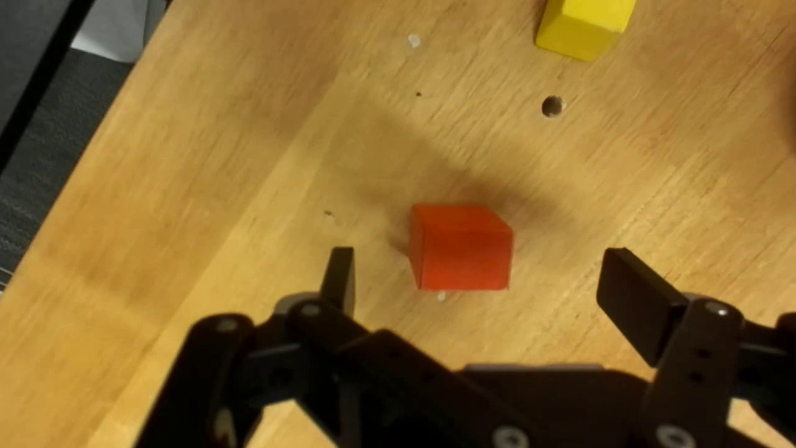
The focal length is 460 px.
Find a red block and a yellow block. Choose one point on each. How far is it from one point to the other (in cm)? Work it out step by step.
Red block: at (462, 237), depth ≈ 17.9 cm
Yellow block: at (584, 23), depth ≈ 17.8 cm
Gap in the image plane ≈ 9.6 cm
Depth gap = 17.9 − 17.8 = 0.1 cm
Total distance = √(gap in the image plane² + depth gap²) = √(9.6² + 0.1²) = 9.6 cm
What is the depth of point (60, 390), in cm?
22.1
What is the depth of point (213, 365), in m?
0.092
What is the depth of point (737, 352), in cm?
9.3
